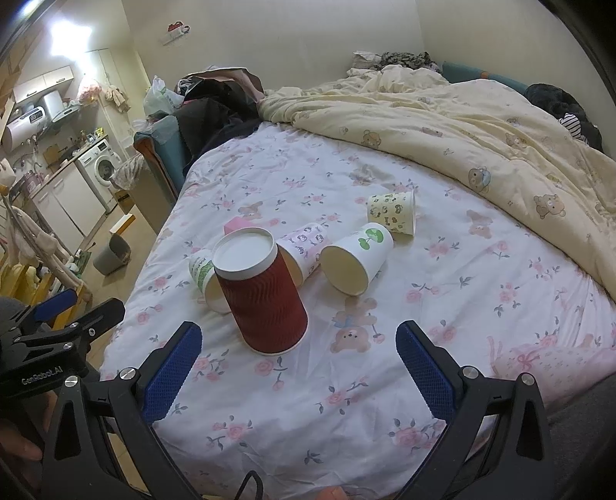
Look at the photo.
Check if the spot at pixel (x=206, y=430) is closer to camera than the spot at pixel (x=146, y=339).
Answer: Yes
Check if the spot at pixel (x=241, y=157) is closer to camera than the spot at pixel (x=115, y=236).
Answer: Yes
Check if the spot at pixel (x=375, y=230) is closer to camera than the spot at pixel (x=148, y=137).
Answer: Yes
